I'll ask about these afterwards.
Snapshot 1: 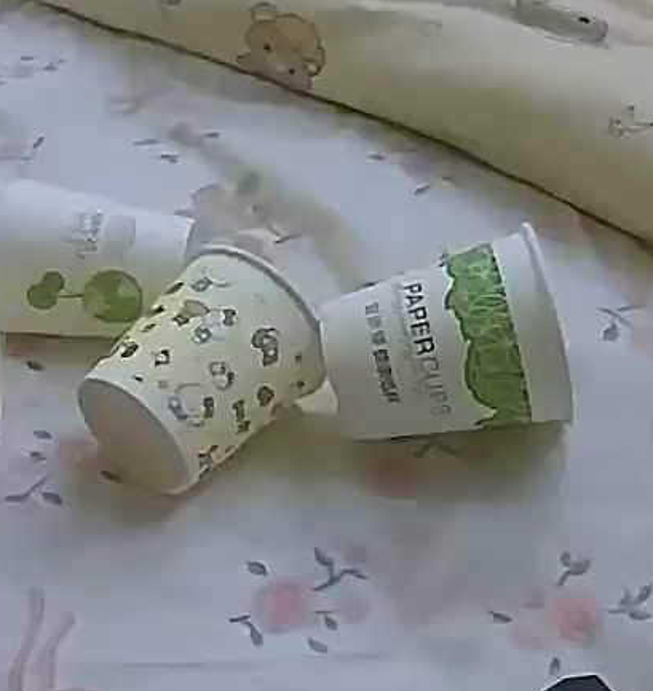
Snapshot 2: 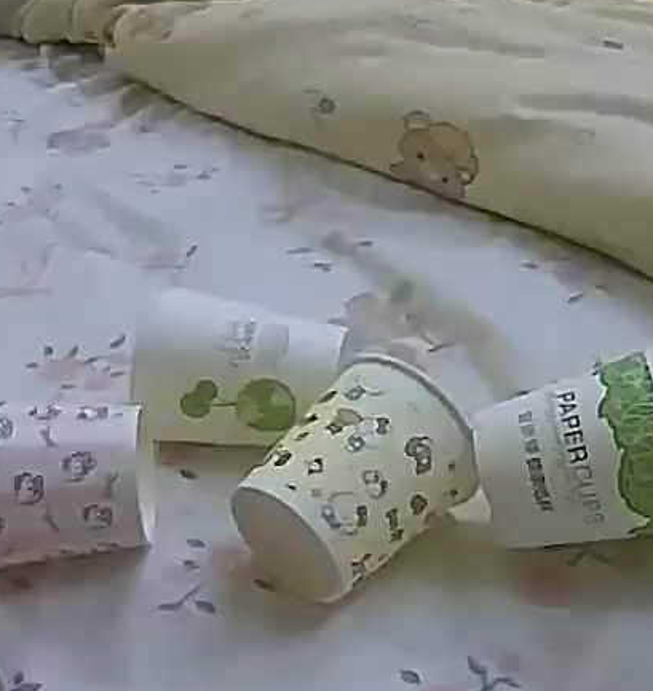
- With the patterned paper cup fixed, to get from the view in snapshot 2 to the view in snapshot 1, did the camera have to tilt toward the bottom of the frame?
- yes
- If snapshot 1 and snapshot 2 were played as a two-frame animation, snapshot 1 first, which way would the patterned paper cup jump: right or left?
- right
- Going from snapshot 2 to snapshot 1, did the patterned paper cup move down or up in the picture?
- up
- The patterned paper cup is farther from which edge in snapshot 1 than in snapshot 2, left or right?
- right
